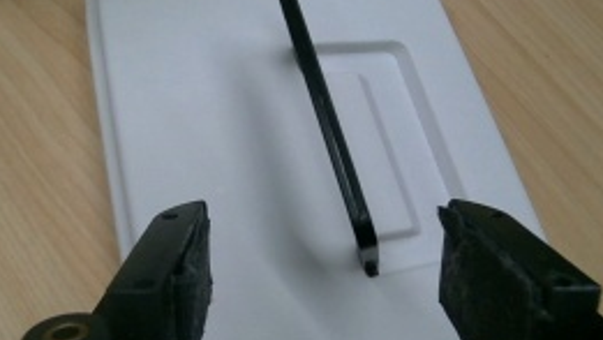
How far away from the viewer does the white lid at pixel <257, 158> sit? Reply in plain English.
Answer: In camera coordinates, the white lid at pixel <257, 158> has a depth of 8.0 inches.
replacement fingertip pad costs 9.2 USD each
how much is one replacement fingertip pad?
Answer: 9.2 USD
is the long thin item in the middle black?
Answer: yes, it's black
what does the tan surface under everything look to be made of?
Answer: wood or wood laminate
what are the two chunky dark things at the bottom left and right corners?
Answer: They look like the gripper's fingers.
